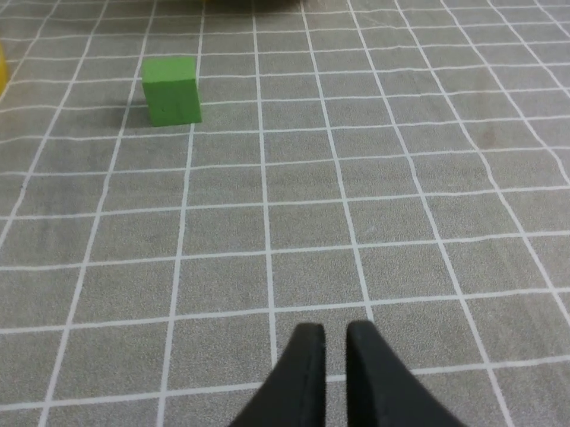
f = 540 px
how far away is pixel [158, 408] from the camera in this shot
Estimated at 22.8 centimetres.
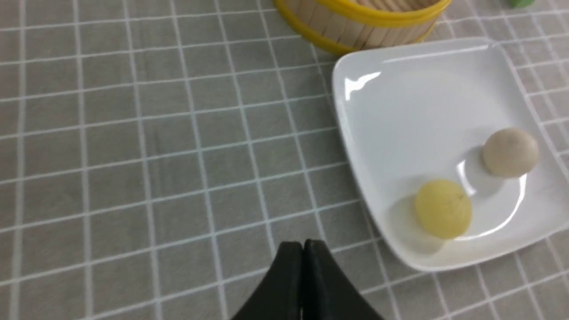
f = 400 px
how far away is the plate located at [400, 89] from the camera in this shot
Estimated at 44.9 centimetres.
